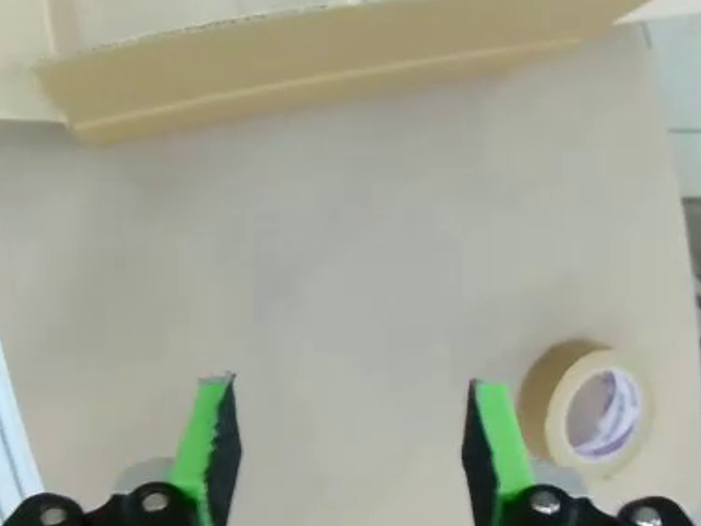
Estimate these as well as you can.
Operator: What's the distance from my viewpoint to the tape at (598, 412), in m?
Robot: 0.576m.
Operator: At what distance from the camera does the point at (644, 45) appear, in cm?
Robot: 57.4cm.
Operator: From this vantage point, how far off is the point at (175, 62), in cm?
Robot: 29.7cm.
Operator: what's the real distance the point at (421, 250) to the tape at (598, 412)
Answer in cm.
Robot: 23.0cm.
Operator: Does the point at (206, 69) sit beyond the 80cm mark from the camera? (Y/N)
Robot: N.
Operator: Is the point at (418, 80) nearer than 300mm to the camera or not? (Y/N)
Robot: N.
